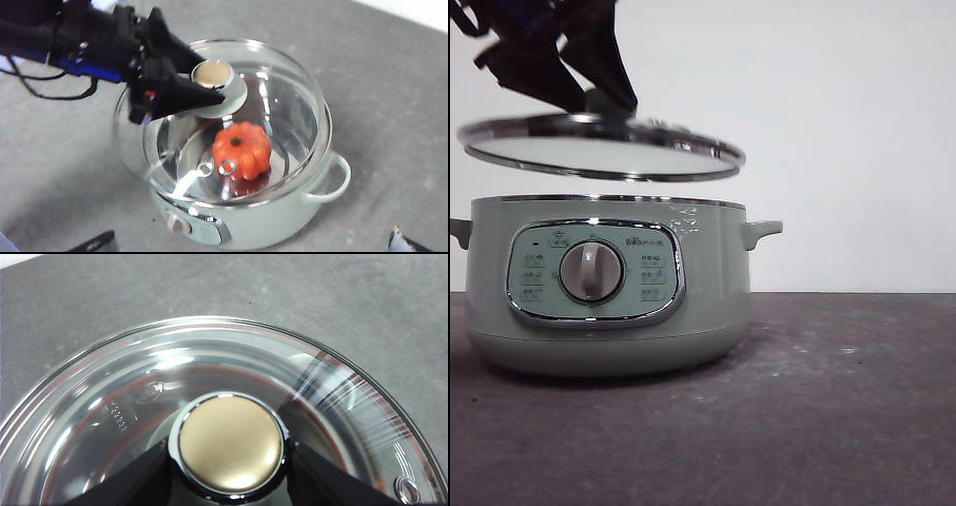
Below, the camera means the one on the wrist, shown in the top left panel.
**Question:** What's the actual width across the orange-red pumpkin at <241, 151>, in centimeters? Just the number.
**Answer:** 8.1

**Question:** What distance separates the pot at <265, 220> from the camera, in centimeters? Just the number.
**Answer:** 44.7

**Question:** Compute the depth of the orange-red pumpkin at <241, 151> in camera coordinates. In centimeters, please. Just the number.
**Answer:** 49.4

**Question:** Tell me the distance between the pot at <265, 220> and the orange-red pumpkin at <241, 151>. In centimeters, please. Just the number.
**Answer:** 9.8

